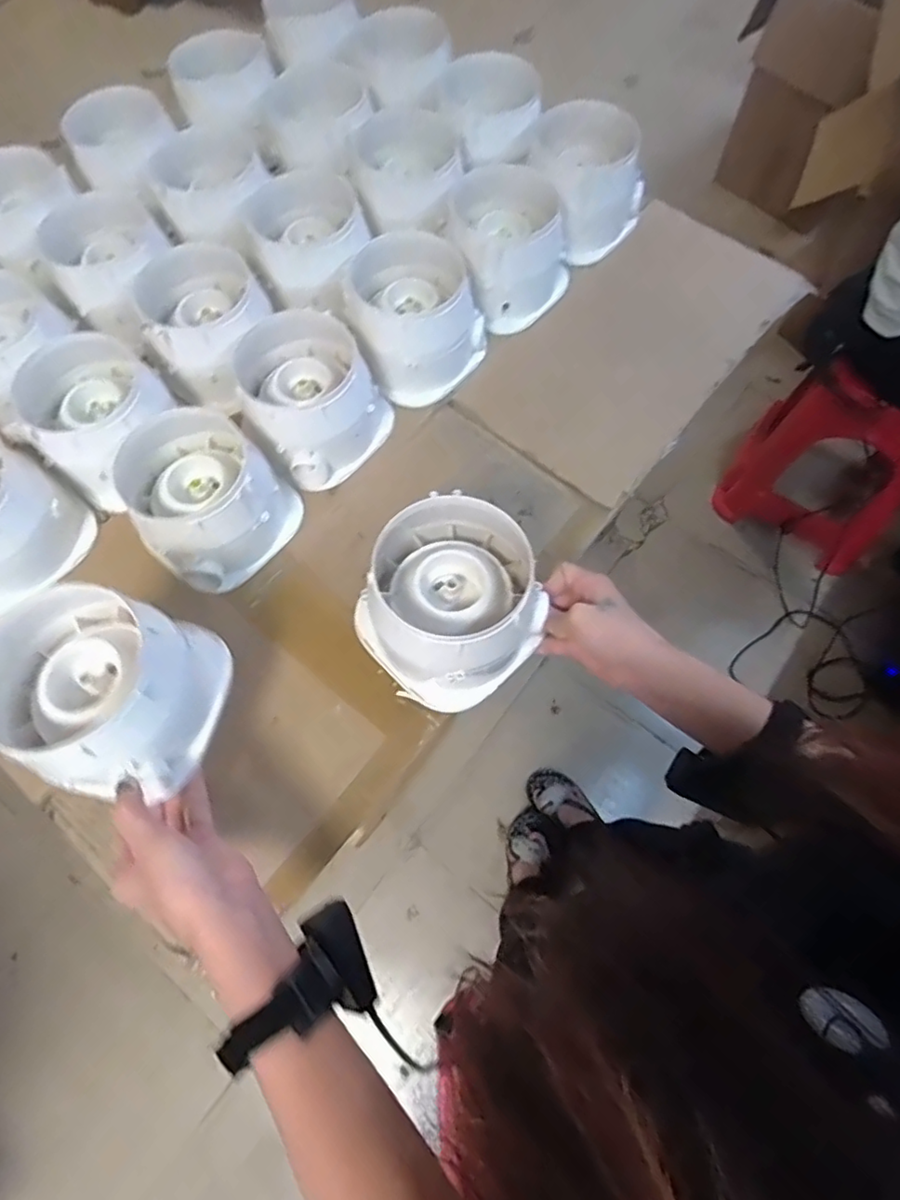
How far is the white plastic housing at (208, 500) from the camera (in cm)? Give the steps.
Edges: (139, 427), (262, 568)
Actual size ~ 16.9 cm
Size in pixels = sqrt((262 - 139)**2 + (568 - 427)**2) = 187 px
Focal length ~ 610 px
Distance = focal length * actual size / size in pixels = 610 * 16.9 / 187 = 55.1 cm
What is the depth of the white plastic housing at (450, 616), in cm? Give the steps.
Edges: (454, 492), (452, 714)
Actual size ~ 17.1 cm
Size in pixels = sqrt((454 - 452)**2 + (714 - 492)**2) = 222 px
Distance = focal length * actual size / size in pixels = 610 * 17.1 / 222 = 47.0 cm
